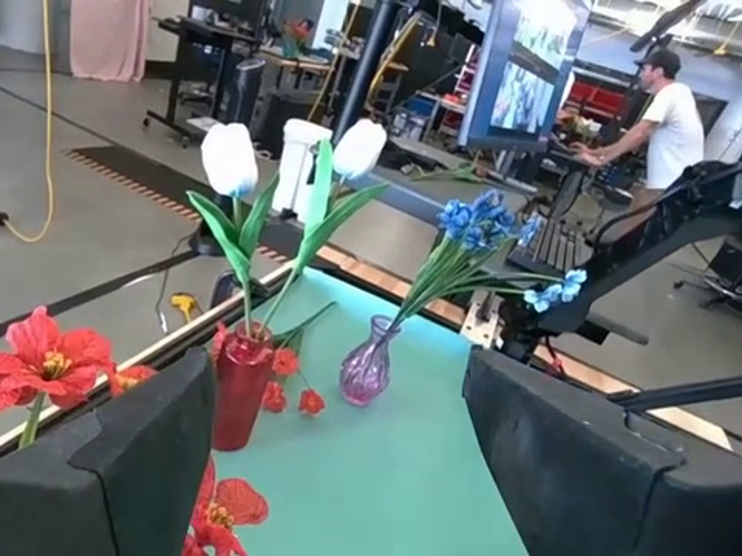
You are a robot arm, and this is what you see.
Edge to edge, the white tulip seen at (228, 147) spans 33 mm.
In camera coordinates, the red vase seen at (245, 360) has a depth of 455 mm.
